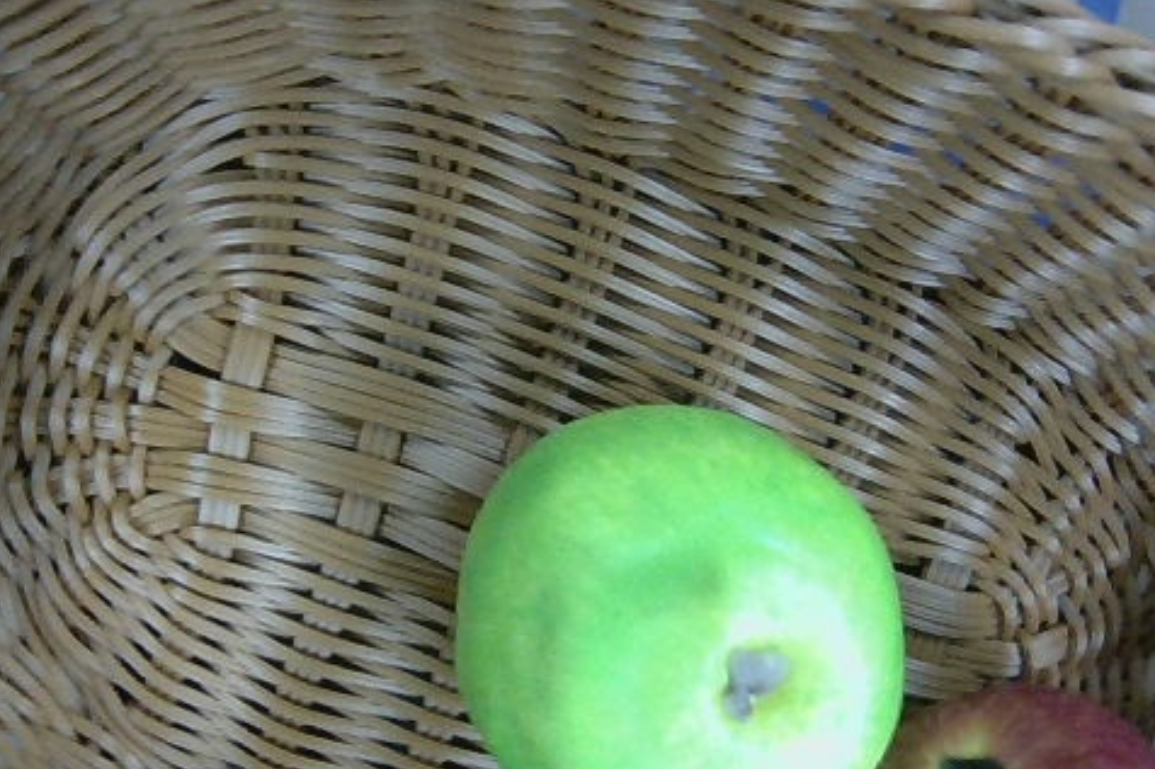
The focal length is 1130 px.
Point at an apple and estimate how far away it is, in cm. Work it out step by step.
Position in the image: (678, 614)
Edges: (457, 631), (901, 631)
Span in pixels = 901 - 457 = 444 px
Physical span ≈ 7.7 cm
Distance = focal length · physical span / span in pixels = 1130 · 7.7 / 444 = 19.6 cm
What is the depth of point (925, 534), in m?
0.26
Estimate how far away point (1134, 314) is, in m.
0.23
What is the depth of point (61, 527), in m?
0.24
